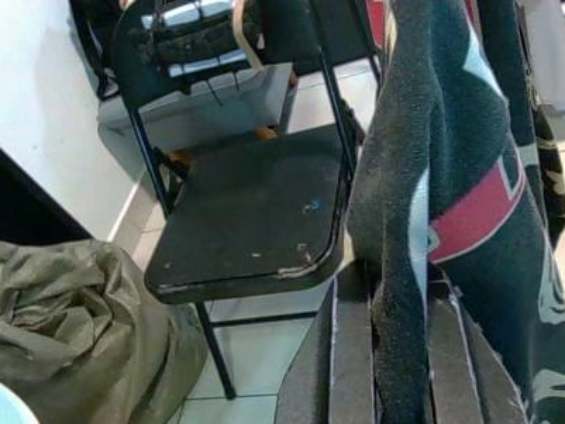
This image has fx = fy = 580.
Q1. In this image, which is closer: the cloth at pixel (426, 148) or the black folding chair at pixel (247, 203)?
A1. The cloth

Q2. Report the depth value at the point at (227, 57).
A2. Approximately 0.95 m

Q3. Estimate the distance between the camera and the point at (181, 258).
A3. Approximately 0.97 m

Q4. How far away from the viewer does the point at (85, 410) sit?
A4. Approximately 1.06 m

